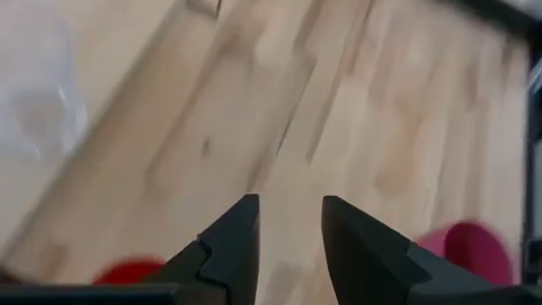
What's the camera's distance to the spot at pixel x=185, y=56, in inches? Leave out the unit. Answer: 18.8
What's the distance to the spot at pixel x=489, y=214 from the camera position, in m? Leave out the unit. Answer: 0.524
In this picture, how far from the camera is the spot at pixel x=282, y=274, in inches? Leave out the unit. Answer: 16.0
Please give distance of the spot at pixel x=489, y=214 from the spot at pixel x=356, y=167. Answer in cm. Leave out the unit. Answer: 21.0
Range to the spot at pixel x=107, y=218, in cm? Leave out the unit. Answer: 37.6
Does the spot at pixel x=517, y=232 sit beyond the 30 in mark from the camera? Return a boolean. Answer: False
